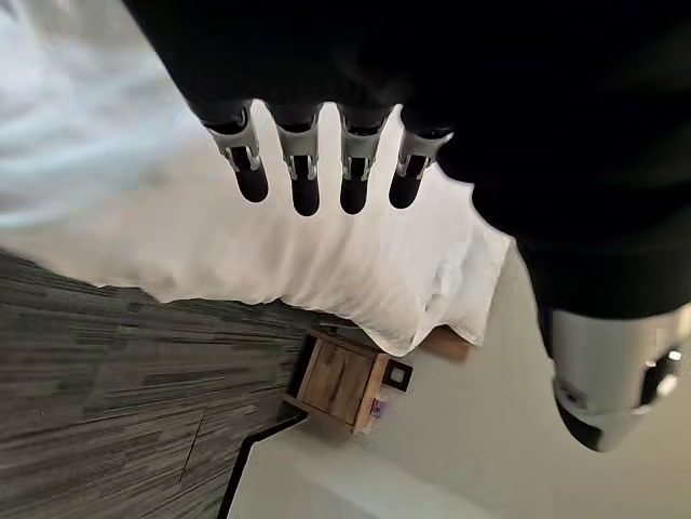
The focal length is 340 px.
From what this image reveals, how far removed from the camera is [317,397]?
4.796 feet

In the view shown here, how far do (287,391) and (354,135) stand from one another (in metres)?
1.51

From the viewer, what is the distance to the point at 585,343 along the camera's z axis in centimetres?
11.2

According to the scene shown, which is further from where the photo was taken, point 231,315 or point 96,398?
point 231,315

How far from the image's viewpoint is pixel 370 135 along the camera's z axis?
0.419ft

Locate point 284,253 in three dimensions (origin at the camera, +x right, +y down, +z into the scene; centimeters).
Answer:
(-5.9, -2.2, 29.0)

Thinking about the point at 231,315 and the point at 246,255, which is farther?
the point at 231,315

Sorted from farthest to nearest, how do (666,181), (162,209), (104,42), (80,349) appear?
(80,349) → (162,209) → (104,42) → (666,181)

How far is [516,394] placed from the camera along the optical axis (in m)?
1.46

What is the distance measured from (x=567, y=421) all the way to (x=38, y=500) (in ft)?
3.23

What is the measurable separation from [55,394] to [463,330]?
4.522ft

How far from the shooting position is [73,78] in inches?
6.18

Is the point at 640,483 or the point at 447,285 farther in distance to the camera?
the point at 640,483

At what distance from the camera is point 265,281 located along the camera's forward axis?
292mm

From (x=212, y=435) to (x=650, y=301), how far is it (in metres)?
1.27

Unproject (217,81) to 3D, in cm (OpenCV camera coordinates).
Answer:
(-2.9, -4.2, 7.2)

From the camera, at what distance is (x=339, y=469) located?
132.0 cm

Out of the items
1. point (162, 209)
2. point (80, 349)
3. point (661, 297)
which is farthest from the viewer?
point (80, 349)

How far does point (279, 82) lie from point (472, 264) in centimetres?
143.2

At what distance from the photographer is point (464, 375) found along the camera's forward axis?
4.999 feet

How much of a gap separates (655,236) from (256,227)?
0.757 feet

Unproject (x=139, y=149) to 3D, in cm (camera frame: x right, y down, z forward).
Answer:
(-11.0, -6.7, 17.6)

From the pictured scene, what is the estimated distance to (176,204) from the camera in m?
0.20
